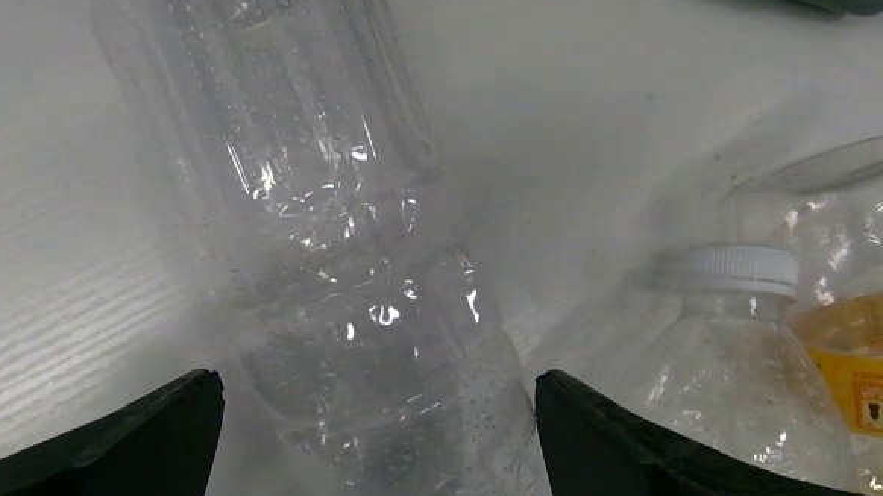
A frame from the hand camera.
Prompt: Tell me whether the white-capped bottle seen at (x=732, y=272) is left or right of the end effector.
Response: right

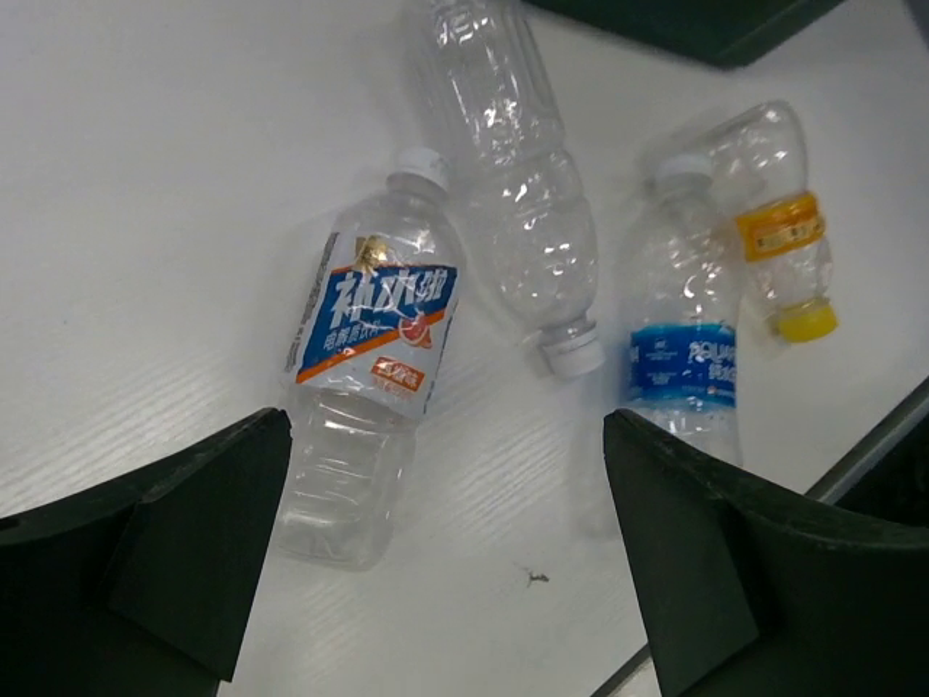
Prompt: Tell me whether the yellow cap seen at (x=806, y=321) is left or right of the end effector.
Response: right

